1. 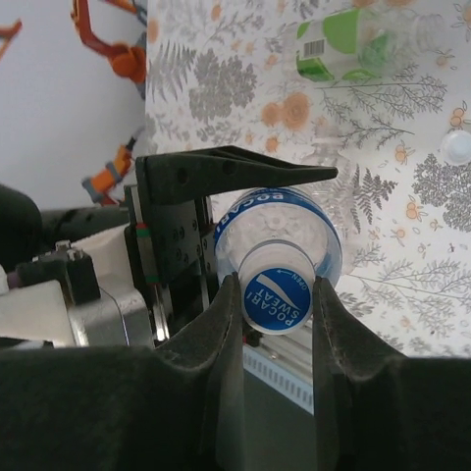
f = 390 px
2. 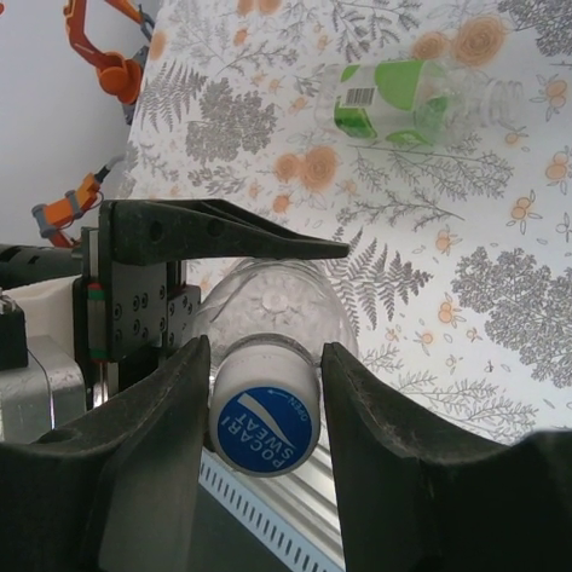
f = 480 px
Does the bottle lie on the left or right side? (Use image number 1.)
right
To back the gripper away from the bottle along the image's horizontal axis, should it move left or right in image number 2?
left
